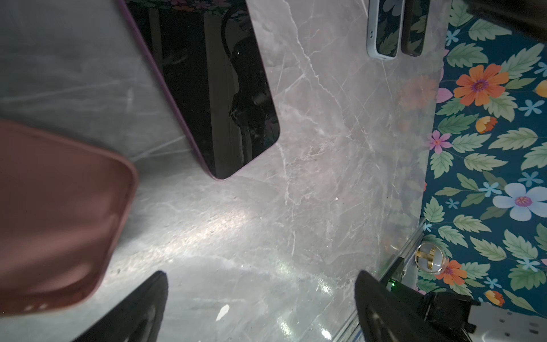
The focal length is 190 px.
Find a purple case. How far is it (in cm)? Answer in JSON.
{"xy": [218, 88], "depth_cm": 12.6}
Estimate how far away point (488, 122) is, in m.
0.47
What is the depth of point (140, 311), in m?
0.07
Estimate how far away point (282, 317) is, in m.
0.22
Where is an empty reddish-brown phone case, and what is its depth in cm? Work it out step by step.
Position in the image: (59, 212)
Opposite edges: (68, 138), (68, 306)
Apparent size = 306 − 138 = 168 px
Actual size ≈ 7.8 cm
Depth = focal length × actual size / apparent size = 190 × 7.8 / 168 = 8.8 cm
